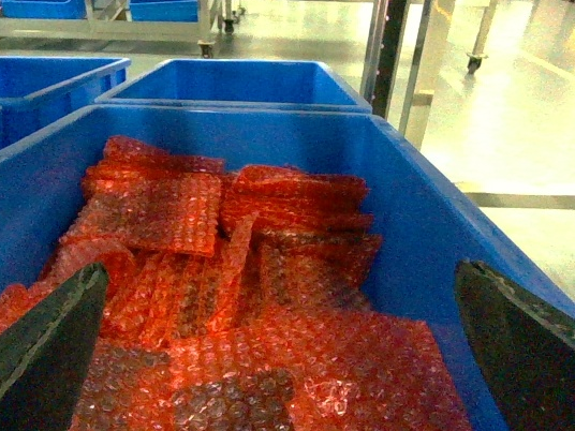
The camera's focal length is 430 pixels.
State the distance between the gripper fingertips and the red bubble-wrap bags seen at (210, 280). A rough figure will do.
I estimate 24 cm.
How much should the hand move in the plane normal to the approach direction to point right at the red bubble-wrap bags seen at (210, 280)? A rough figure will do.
You'd move 3 cm to the left and 16 cm down.
